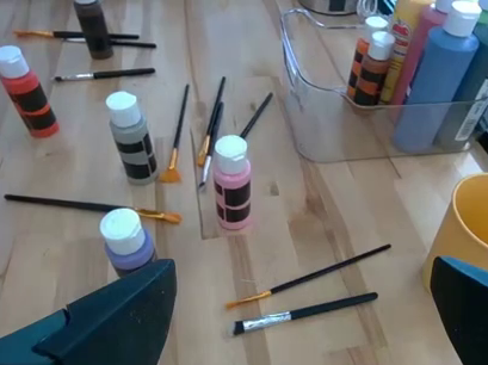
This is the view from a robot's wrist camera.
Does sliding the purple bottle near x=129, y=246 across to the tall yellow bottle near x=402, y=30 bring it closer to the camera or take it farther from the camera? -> Farther.
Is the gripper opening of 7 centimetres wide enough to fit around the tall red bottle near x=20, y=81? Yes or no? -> Yes.
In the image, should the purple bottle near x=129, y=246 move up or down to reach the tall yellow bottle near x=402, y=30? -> Up.
